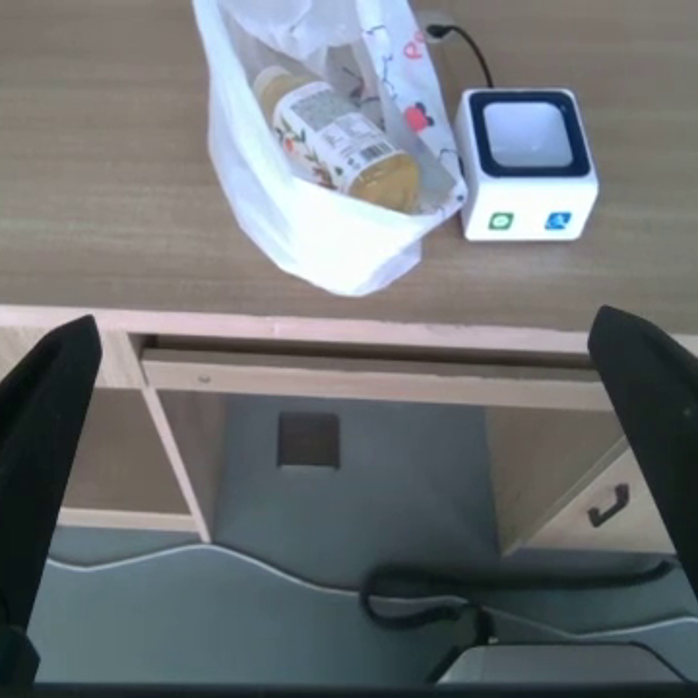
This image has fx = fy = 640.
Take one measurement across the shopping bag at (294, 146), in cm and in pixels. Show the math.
Physical size ≈ 19.3 cm
Opposite edges: (210, 156), (451, 128)
Apparent size = √((451 - 210)² + (156 - 128)²) = 243 px
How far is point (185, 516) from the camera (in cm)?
101.3
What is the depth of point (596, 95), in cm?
62.6
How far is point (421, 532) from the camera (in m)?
1.12
